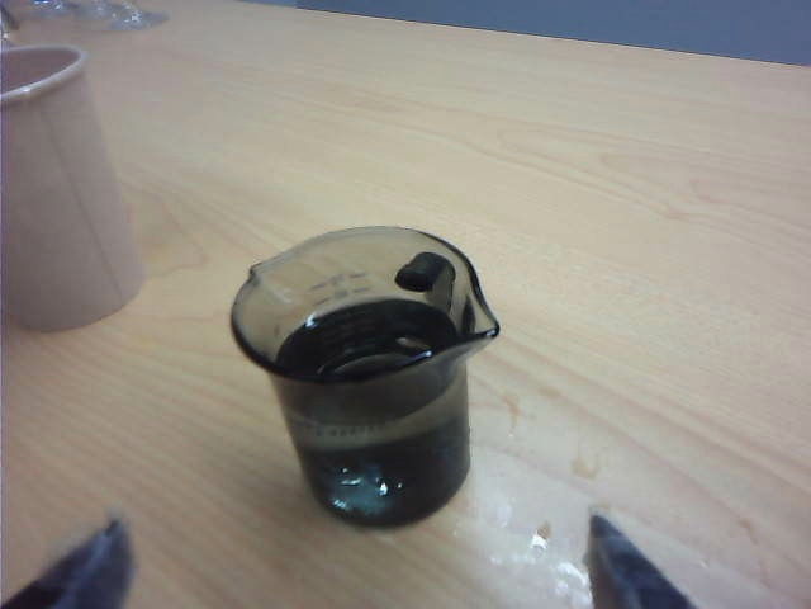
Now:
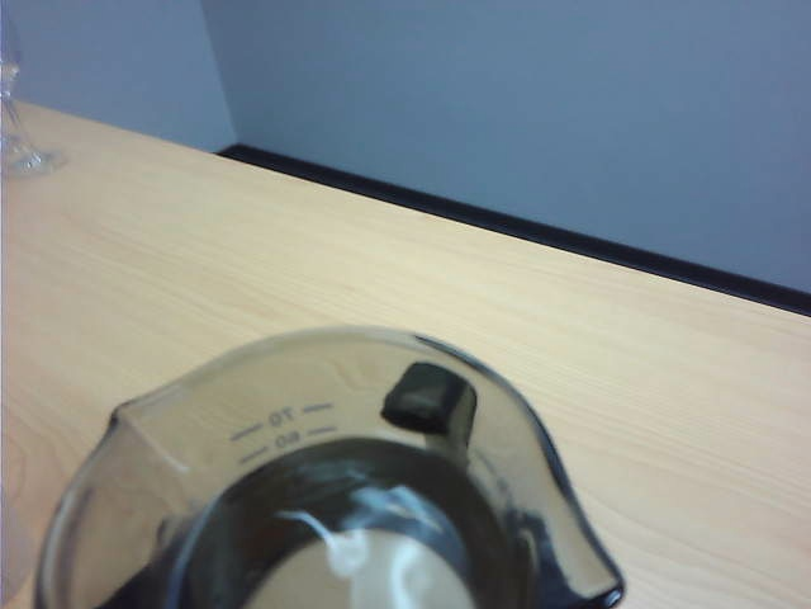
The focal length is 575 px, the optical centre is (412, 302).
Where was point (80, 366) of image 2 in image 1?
[191, 146]
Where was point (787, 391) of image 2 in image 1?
out of view
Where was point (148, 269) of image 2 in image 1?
[257, 83]
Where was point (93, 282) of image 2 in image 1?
[200, 92]
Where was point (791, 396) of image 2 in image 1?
out of view
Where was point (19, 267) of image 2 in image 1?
[123, 85]
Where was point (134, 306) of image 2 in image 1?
[245, 106]
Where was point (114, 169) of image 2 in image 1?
[215, 23]
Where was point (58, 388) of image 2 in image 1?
[170, 161]
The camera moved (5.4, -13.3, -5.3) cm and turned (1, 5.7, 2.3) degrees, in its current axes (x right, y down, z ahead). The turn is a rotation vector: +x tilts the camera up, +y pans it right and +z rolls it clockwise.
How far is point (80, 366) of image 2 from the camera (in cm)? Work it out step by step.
In image 1: (191, 146)
Lens distortion: small
Without the rotation = (191, 146) rotated by (-1, -5.7, -2.3) degrees = (117, 160)
Parallax in y = 160 − 366 = -206 px
Pixels from centre = 160 − 302 = -142 px
Depth = (focal length × move down − pixels from centre × move ahead) / parallax = (575 × (-13.3) − (-142) × (-5.3)) / (-206) = (-7647.5 − 752.6) / (-206) = -8400.1 / (-206) = 40.8 cm
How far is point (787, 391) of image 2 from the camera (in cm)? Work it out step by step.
In image 1: out of view, so can't triangulate
Depth ≈ 36.1 cm
